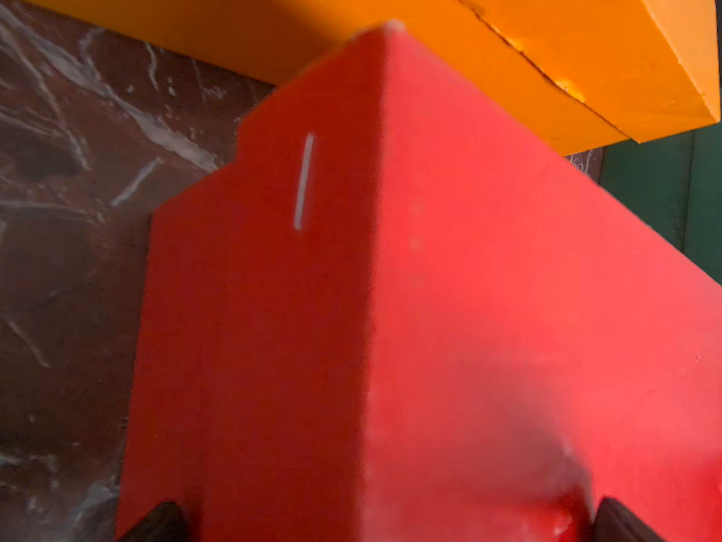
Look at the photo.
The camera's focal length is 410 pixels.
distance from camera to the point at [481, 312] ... 2.8in
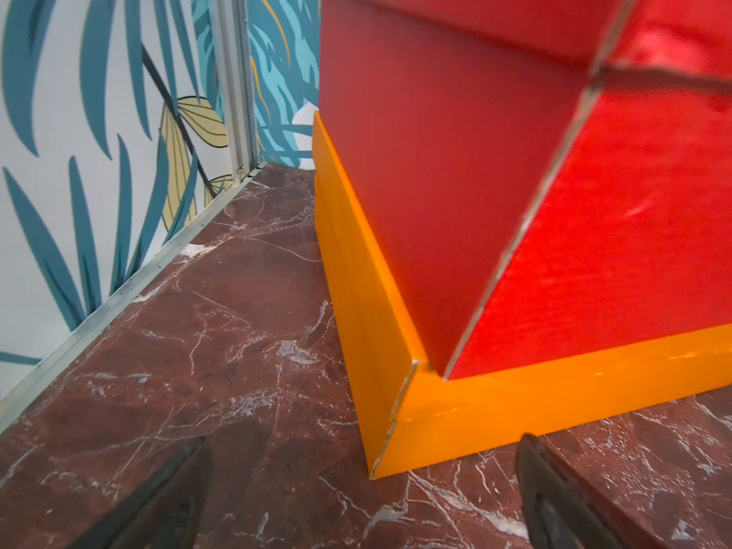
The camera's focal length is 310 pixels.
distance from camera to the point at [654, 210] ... 2.6in
